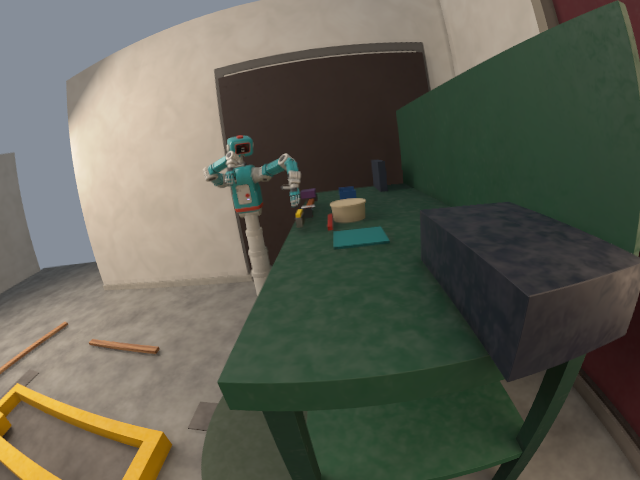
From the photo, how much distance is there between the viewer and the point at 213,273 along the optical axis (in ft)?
10.760

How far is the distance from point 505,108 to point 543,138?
22.6 cm

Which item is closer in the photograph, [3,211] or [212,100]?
[212,100]

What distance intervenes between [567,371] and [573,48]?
79.8 centimetres

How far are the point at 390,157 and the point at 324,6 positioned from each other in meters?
1.764

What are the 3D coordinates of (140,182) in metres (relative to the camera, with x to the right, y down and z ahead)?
(-2.122, -0.680, 2.983)

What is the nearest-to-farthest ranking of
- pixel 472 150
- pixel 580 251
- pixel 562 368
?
pixel 580 251, pixel 562 368, pixel 472 150

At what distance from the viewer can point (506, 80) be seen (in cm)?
74.1

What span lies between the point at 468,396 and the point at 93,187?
4.319 meters

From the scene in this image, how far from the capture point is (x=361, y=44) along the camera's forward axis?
2469 mm

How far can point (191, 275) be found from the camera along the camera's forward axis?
10.839 ft

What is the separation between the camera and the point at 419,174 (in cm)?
202.8

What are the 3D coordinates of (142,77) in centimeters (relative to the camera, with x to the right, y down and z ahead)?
(-205.7, -188.3, 260.6)

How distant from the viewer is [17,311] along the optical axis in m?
2.830

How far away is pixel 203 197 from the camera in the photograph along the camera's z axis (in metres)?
3.014

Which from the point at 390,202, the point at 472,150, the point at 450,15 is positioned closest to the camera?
the point at 472,150

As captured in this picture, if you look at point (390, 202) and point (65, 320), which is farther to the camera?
point (65, 320)

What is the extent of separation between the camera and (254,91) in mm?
2620

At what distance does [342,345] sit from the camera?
542mm

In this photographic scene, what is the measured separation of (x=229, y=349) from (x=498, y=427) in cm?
184.5

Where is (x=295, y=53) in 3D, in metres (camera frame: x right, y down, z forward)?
(-0.245, -1.865, 2.525)

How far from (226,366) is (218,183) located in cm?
149.7

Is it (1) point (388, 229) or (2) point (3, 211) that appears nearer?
(1) point (388, 229)
